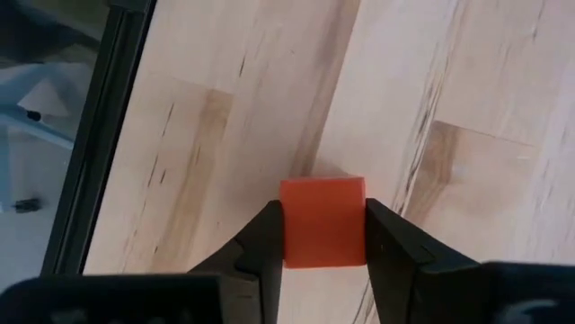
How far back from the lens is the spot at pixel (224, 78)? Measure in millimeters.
approx. 132 millimeters
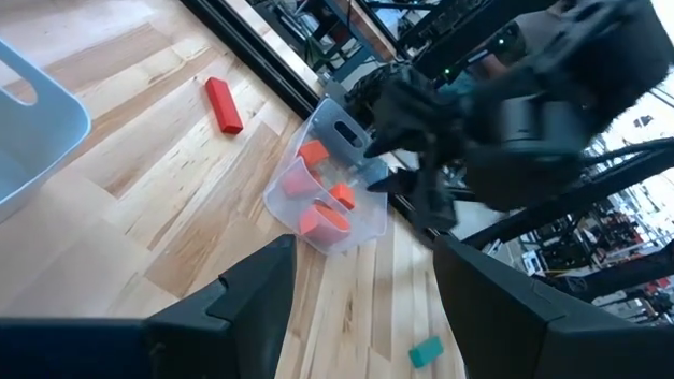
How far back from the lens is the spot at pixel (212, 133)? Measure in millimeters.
approx. 411 millimeters
